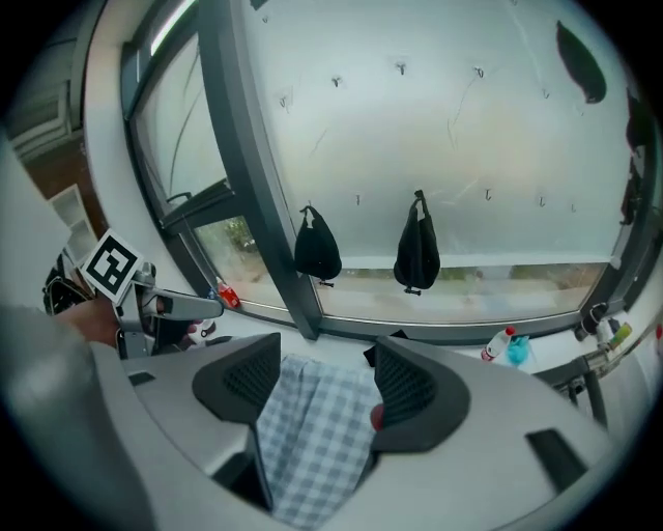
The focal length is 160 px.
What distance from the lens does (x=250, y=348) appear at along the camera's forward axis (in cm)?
6.3

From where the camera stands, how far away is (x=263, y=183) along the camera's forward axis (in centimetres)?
38.8

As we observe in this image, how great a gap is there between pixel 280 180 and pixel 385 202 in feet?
1.047

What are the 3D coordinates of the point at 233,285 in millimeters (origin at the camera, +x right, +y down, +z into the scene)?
(-625, 159, 922)

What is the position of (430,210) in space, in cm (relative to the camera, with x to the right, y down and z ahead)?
(26.7, -13.6, 36.0)

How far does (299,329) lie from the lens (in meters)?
0.690

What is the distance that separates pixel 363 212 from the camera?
16.63 inches

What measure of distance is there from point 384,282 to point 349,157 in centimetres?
42.2

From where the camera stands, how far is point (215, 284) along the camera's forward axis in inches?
40.31

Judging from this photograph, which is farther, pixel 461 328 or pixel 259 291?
pixel 259 291

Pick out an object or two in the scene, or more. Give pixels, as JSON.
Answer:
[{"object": "checked garment", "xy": [317, 430]}]

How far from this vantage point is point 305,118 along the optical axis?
318mm

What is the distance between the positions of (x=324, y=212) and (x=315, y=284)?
0.321 metres

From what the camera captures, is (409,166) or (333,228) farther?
(333,228)

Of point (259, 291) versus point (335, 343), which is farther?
point (259, 291)

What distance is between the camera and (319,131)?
33.1 centimetres

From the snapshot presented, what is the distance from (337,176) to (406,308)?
1.822 feet

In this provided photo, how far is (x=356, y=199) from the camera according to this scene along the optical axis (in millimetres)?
408
